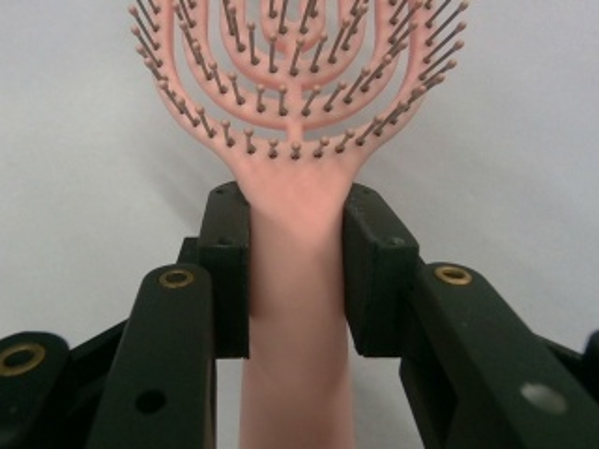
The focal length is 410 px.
* **measured depth of the pink handle at [296, 253]:** 4 inches
* **measured depth of the point at [15, 283]:** 5 inches
* **measured depth of the point at [32, 115]:** 6 inches
* **measured depth of the point at [72, 214]:** 6 inches
* **measured depth of the point at [60, 333]:** 5 inches
* **measured depth of the point at [384, 193]:** 6 inches
